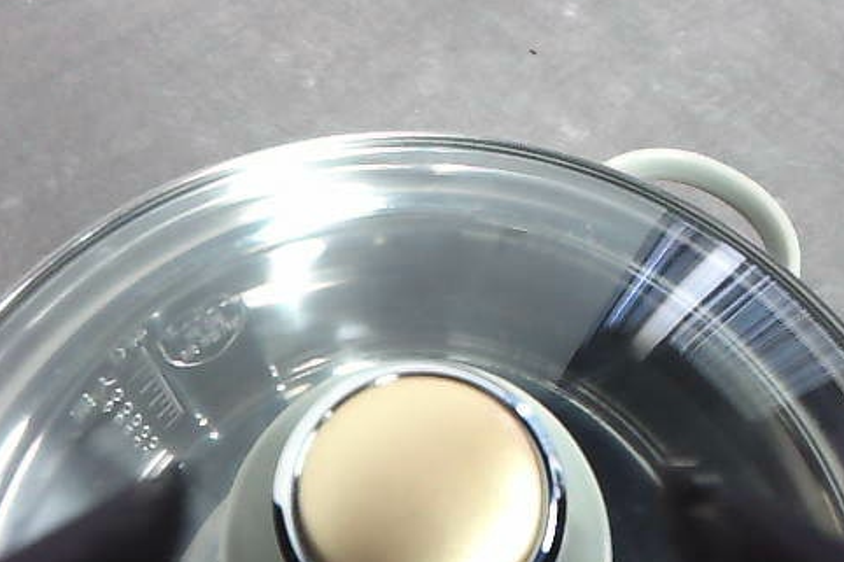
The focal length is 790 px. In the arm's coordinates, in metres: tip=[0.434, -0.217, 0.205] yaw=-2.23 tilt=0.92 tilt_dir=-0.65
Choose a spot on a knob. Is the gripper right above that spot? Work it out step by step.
Knob: pixel (421, 515)
Spot straight below the gripper: (427, 482)
Gap right in the picture ≈ -0.001 m
Gap up in the picture ≈ -0.007 m
Picture right, in the arm's axes = (cos(yaw), sin(yaw)) = (cos(-2.23), sin(-2.23)) = (-0.612, -0.790)
Picture up, in the arm's axes = (-sin(yaw), cos(yaw)) = (0.790, -0.612)
Move = gap right · picture right + gap up · picture up = -0.001 · (-0.612, -0.790) + (-0.007) · (0.790, -0.612) = (-0.005, 0.005) m
New position = tip + move = (0.434, -0.217) + (-0.005, 0.005) = (0.429, -0.212) m
Length of the move = √((-0.005)² + 0.005²) = 0.007 m
Lined up (within 0.02 m)? 0.007 < 0.02, so yes
